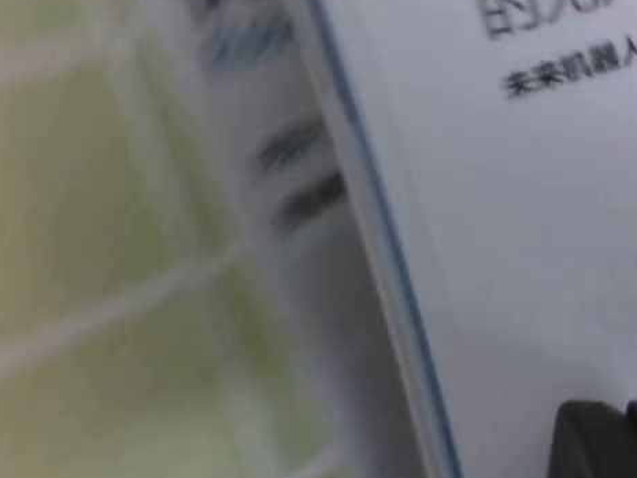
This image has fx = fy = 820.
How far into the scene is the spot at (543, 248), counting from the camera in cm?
approx. 11.9 cm
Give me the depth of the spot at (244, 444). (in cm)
approx. 17.5 cm
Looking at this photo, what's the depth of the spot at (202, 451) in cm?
approx. 17.0 cm
